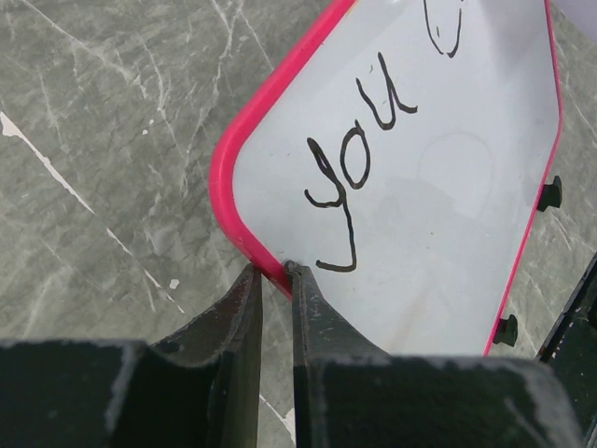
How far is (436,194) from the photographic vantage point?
22.4 centimetres

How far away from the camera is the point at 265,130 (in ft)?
0.442

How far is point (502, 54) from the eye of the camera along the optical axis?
27.9 cm

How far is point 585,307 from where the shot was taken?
14.91 inches

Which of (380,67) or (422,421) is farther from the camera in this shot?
(380,67)

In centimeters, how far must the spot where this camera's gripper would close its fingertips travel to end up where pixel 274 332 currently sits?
15.7

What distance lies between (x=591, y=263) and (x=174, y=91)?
1.420 feet

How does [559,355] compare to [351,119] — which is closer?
[351,119]

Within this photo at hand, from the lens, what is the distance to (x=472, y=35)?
0.797 feet

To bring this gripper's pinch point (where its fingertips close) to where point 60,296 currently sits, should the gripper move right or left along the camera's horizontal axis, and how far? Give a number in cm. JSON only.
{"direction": "left", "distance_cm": 15.1}

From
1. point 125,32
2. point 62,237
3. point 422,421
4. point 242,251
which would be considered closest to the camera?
point 422,421

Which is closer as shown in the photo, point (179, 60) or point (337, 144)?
point (337, 144)

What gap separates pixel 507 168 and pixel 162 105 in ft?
0.899

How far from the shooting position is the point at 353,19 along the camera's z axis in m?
0.164

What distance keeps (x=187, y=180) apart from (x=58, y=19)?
17.2cm

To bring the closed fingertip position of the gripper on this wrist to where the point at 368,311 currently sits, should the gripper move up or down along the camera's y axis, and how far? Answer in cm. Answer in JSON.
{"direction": "down", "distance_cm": 2.2}

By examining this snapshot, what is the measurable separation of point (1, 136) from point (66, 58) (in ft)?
0.264

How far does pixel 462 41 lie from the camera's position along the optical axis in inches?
9.22

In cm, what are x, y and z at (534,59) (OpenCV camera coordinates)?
(19.3, -13.5, 32.8)

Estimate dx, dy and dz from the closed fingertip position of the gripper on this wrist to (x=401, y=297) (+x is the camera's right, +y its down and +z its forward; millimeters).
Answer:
(59, 19, 57)

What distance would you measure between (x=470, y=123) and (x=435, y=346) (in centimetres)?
13.8

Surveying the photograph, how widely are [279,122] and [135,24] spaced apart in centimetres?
27.7

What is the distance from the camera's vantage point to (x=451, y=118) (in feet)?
0.756

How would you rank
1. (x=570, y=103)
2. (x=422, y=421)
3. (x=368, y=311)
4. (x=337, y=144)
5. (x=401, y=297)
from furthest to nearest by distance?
(x=570, y=103) > (x=401, y=297) > (x=368, y=311) > (x=337, y=144) > (x=422, y=421)

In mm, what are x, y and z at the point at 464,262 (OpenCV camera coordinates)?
(107, 25, 259)

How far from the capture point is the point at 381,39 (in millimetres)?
178

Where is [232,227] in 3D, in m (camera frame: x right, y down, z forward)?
(-0.020, 0.001, 0.126)
